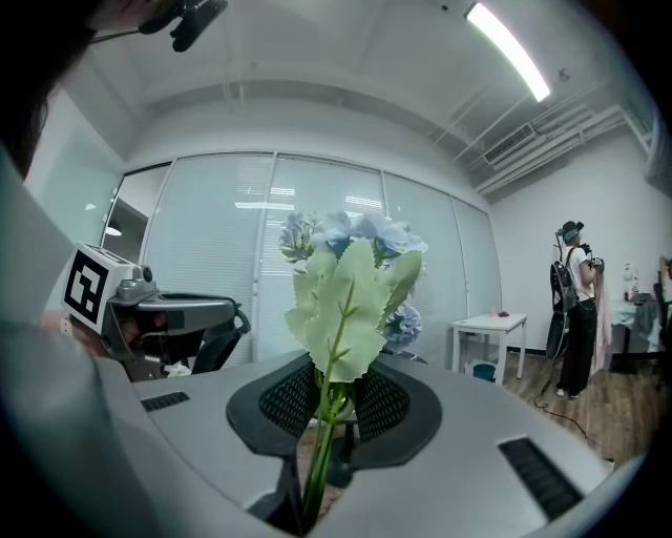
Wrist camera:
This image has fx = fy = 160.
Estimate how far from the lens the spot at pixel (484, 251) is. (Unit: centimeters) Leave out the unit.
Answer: 171.2
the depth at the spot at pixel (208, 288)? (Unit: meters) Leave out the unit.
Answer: 0.915
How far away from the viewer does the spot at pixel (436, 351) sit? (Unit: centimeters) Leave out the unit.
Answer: 129.7
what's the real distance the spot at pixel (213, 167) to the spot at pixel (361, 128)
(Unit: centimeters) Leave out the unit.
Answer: 165.7
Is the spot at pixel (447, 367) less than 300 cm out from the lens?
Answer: Yes
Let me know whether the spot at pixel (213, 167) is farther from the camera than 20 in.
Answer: Yes
